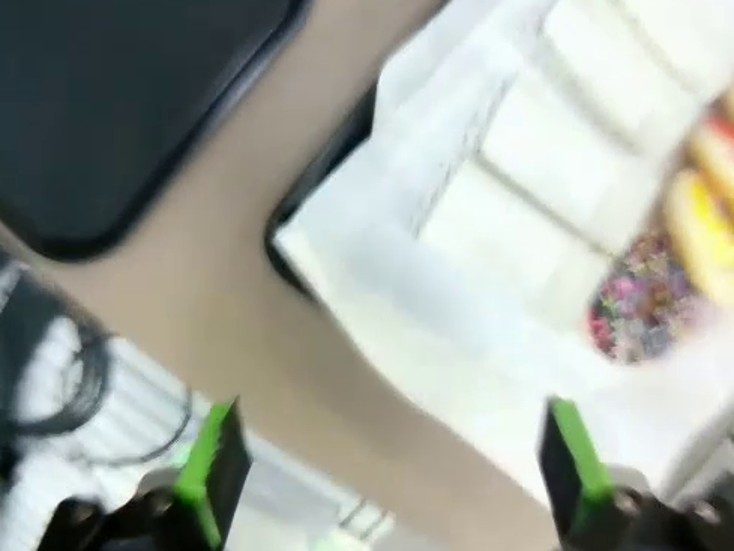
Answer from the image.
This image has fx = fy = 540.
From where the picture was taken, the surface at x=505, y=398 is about 14.0in away.
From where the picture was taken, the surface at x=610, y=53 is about 11.4in away.
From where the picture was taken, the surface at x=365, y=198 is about 12.2in away.
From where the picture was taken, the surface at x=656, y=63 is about 11.6in away.
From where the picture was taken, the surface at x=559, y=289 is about 12.2in away.
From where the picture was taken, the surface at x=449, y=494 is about 15.9in away.
